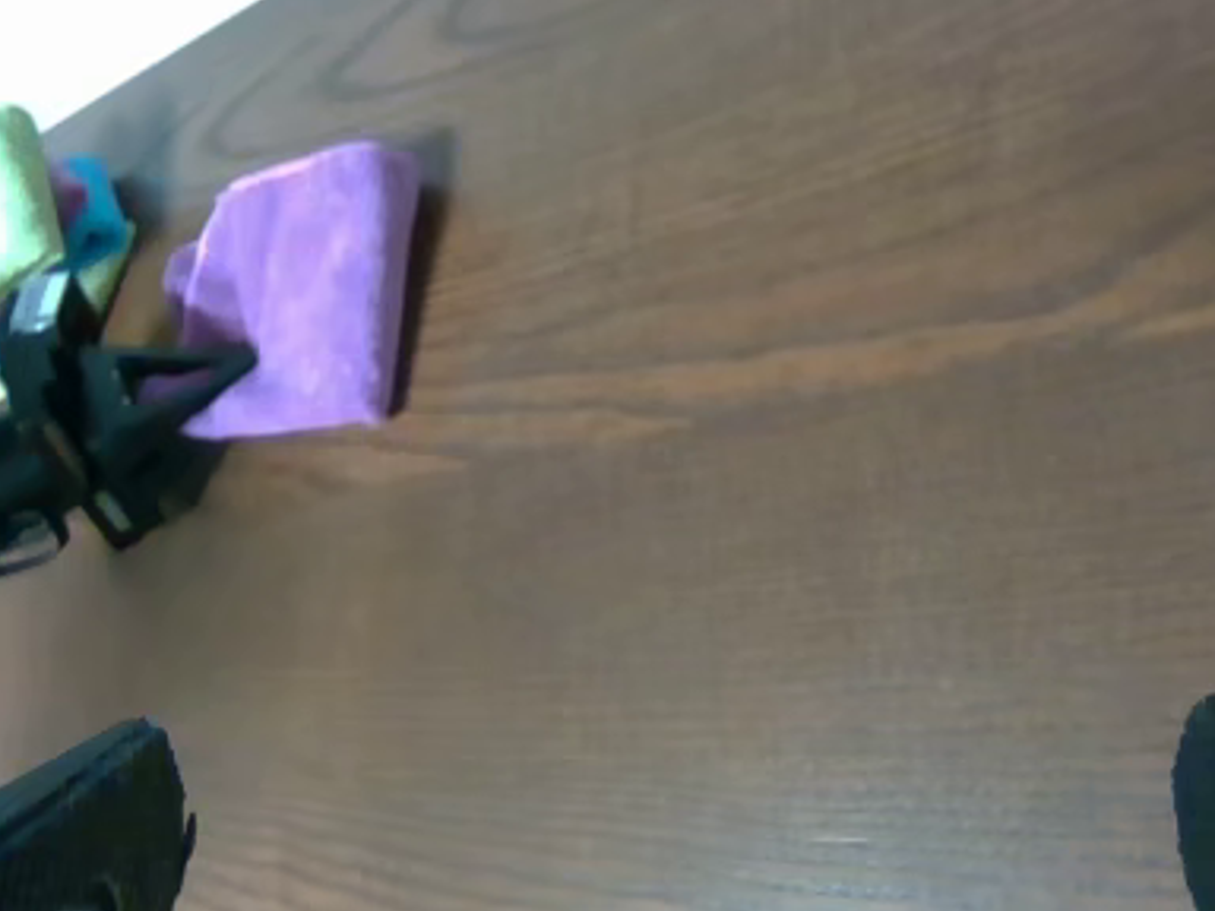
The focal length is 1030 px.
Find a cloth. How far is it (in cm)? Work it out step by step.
Position in the image: (311, 292)
Endpoints: (287, 161), (318, 428)
Size in the image = √((318 - 287)² + (428 - 161)²) = 269 px
True size ≈ 13.1 cm
Distance = focal length · true size / size in the image = 1030 · 13.1 / 269 = 50.2 cm
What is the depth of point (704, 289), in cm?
37.2
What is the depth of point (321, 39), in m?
0.59
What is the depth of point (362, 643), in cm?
41.5
